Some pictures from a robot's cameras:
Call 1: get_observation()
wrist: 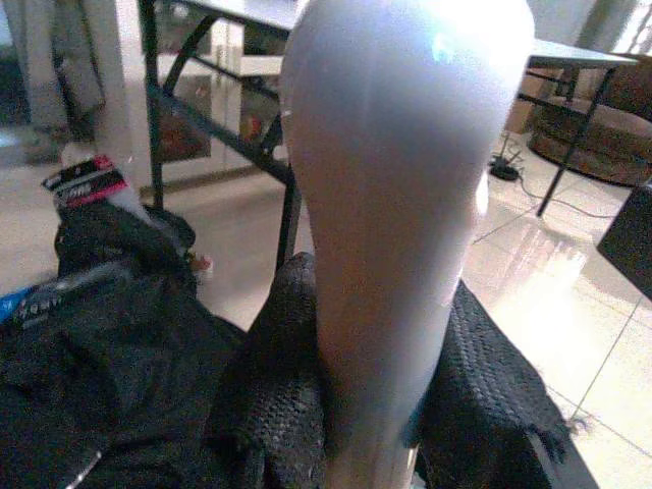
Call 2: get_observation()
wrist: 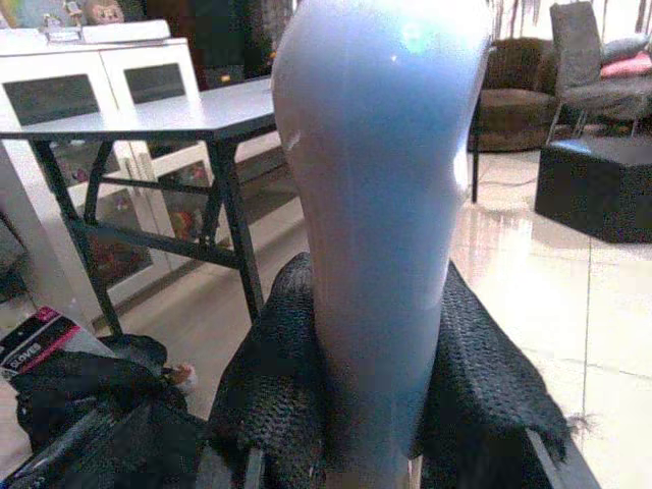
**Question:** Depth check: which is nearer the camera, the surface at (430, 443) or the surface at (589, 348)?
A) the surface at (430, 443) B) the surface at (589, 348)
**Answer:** A

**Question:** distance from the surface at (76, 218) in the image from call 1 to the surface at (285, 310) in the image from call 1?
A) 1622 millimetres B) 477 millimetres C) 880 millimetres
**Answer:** C

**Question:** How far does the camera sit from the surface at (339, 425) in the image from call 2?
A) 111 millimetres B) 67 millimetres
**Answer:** B

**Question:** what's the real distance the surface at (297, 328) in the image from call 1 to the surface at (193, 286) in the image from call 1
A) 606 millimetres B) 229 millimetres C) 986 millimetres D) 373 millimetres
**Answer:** C

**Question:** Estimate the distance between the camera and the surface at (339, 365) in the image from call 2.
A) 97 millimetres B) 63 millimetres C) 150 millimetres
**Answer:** B

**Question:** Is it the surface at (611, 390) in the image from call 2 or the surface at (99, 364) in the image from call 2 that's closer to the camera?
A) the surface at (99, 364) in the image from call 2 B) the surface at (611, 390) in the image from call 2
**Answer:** A

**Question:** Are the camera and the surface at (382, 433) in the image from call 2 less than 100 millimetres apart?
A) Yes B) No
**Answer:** A

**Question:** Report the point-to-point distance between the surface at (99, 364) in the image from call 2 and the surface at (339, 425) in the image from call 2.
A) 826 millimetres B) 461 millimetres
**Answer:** A

